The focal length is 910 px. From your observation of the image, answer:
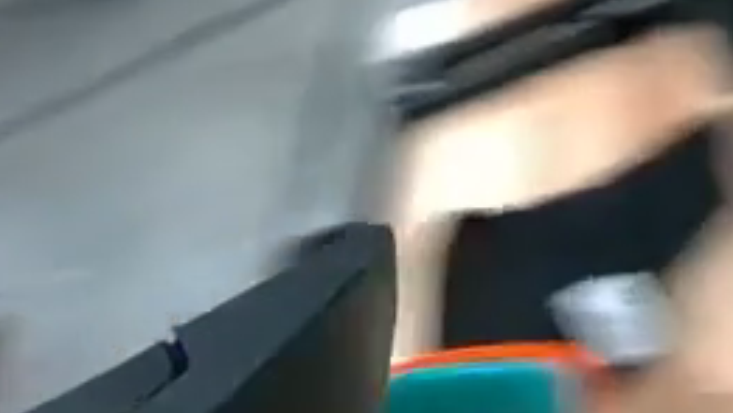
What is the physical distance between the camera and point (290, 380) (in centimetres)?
7.9

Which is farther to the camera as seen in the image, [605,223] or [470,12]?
[470,12]

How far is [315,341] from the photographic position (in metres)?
0.08

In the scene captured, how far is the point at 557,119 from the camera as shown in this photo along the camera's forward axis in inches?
28.43

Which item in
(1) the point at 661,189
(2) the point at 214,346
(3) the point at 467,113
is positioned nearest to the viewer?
(2) the point at 214,346

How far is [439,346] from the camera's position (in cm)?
65.2

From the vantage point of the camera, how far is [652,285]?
0.54 meters

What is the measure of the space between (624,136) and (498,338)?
0.18 meters

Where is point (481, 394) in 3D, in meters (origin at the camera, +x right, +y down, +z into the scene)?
(0.064, 0.102, 0.505)

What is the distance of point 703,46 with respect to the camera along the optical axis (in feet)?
2.15

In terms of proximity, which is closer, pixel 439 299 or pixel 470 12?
pixel 439 299

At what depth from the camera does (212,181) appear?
3.02 meters

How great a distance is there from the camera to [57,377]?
2.85m

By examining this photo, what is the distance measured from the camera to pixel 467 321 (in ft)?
2.06

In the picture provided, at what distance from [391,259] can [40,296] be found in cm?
331.5

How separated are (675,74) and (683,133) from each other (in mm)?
65

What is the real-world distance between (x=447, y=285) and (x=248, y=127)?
2472mm

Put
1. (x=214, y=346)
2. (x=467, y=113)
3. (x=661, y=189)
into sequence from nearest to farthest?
1. (x=214, y=346)
2. (x=661, y=189)
3. (x=467, y=113)

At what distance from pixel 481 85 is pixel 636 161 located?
0.683 feet

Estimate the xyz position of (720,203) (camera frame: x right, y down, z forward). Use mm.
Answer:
(227, 0, 558)

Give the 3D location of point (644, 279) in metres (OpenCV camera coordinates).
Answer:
(0.170, 0.046, 0.544)
